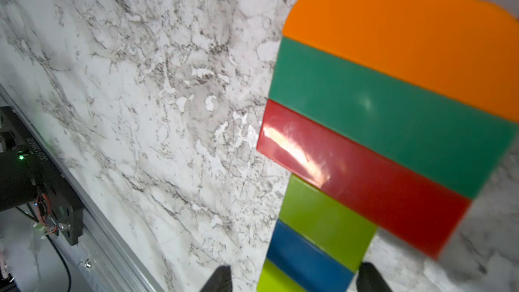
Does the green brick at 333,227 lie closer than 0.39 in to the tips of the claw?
no
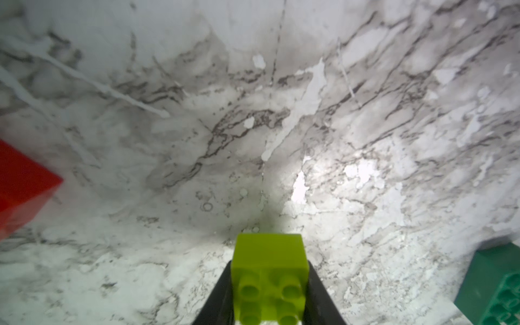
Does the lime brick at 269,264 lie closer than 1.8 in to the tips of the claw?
yes
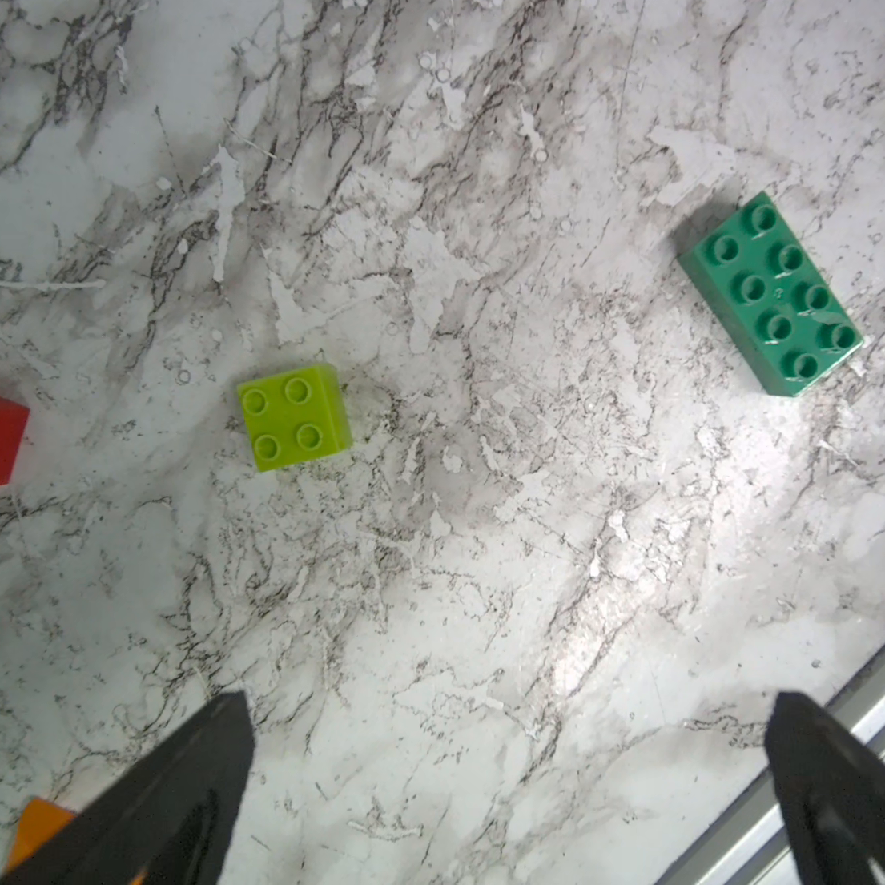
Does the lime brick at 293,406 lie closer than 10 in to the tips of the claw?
yes
